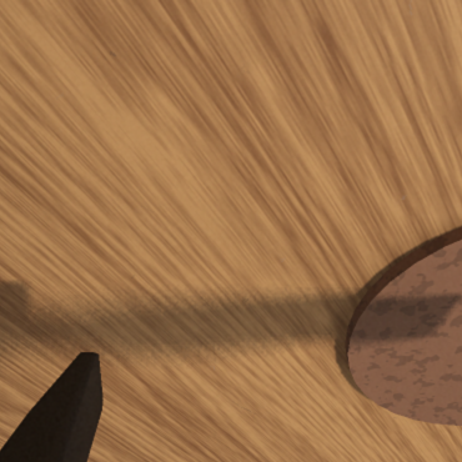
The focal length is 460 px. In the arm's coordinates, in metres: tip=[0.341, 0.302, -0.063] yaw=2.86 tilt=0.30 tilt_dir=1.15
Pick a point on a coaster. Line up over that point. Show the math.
Coaster: pixel (440, 330)
Where the gripper would land: (317, 275)
Error right in the image ≈ 0.036 m
Error up in the image ≈ -0.017 m
Image right, in the arm's axes = (cos(yaw), sin(yaw)) = (cos(2.86), sin(2.86)) = (-0.961, 0.278)
Image up, in the arm's axes = (-sin(yaw), cos(yaw)) = (-0.278, -0.961)
Move = error right × image right + error up × image up = 0.036 × (-0.961, 0.278) + (-0.017) × (-0.278, -0.961) = (-0.030, 0.026) m
Goal = tip + move = (0.341, 0.302) + (-0.030, 0.026) = (0.311, 0.328) m
Length of the move = √((-0.030)² + 0.026²) = 0.040 m
Lined up already (within 0.02 m)? 0.040 ≥ 0.02, so no
